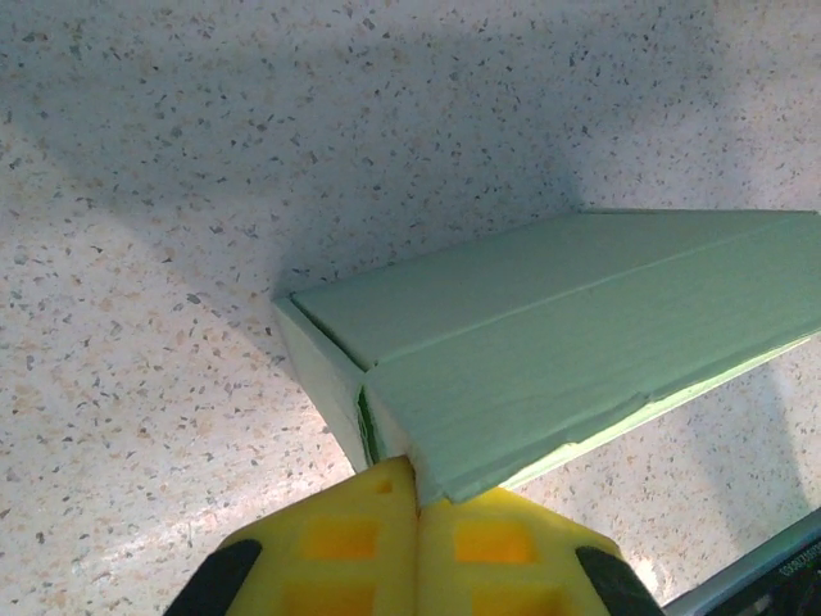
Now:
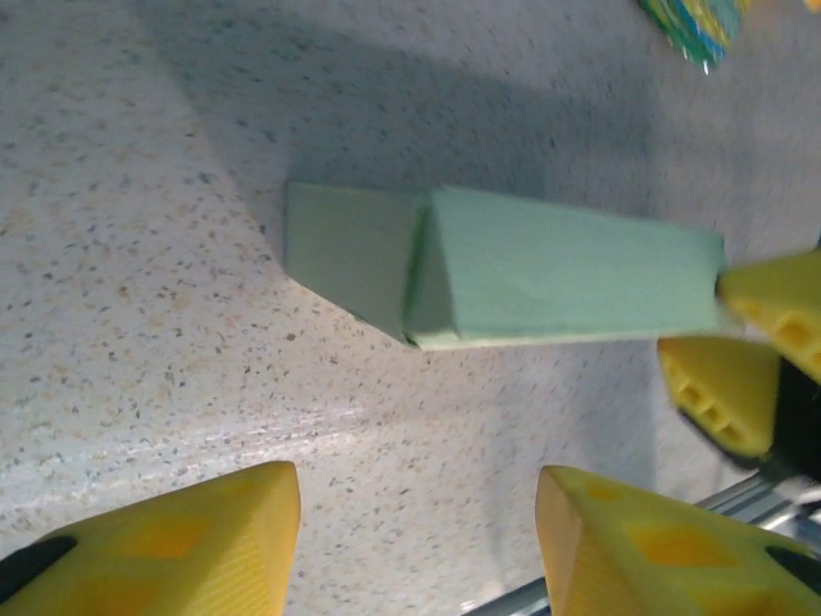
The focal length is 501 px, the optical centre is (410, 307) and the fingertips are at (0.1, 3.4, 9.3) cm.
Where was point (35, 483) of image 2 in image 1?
out of view
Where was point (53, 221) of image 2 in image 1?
[57, 387]
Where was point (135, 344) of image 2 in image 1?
[169, 479]
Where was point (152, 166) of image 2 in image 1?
[137, 304]
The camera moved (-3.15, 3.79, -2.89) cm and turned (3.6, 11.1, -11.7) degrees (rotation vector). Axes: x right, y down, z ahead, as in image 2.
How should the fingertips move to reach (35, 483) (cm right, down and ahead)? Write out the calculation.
In image 1: out of view, so can't triangulate
Depth by eye ~ 17.9 cm
Right of the camera ~ -13.6 cm
Down from the camera ~ 6.4 cm
From the fingertips = (right, down, depth) - fingertips = (-13.6, 6.4, 17.9) - (0.1, 3.4, 9.3) = (-13.7, 3.0, 8.6) cm
Between the fingers? no
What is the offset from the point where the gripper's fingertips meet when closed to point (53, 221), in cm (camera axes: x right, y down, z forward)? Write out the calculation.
In image 1: (57, 387)
Lens distortion: small
Corrected for the turn = (57, 387) rotated by (-3.6, -11.1, 11.7) degrees = (-132, 338)
Parallax in x = -132 - 53 = -185 px
Pixels from centre = -132 - 410 = -542 px
Depth = (focal length * move right - pixels from centre * move ahead) / parallax = (501 * (-3.15) - (-542) * (-2.89)) / (-185) = (-1578.15 - 1566.38) / (-185) = -3144.53 / (-185) = 17.0 cm
Right of the camera ~ -12.3 cm
Down from the camera ~ -3.0 cm
From the fingertips = (right, down, depth) - fingertips = (-12.3, -3.0, 17.0) - (0.1, 3.4, 9.3) = (-12.4, -6.4, 7.7) cm
Between the fingers? no
